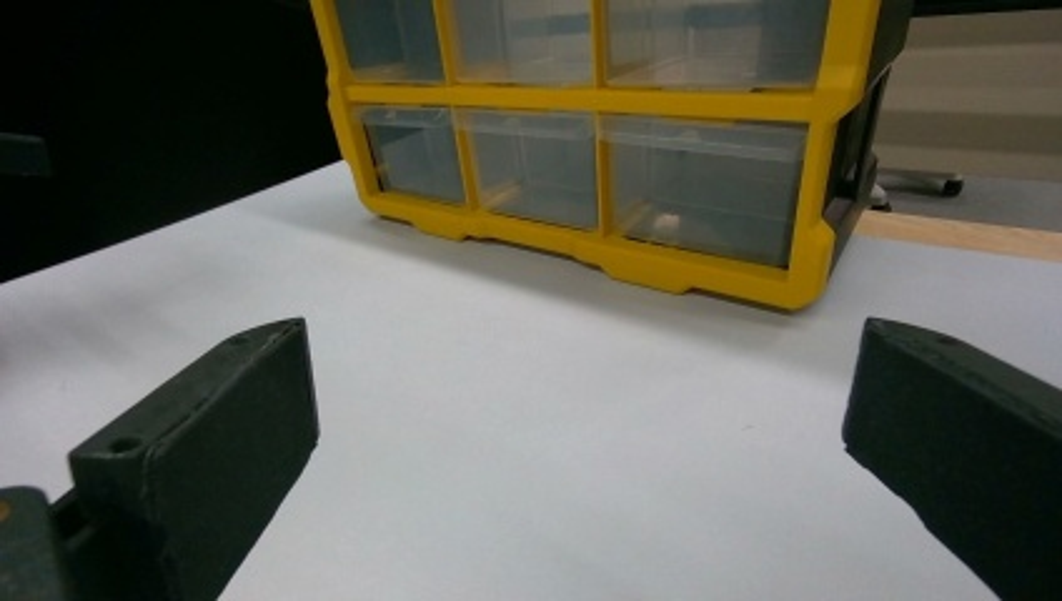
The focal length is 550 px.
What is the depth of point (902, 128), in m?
1.142
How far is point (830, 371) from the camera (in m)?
0.263
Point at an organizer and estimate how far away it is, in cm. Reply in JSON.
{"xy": [629, 133], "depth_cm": 30.6}
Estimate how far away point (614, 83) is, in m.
0.309
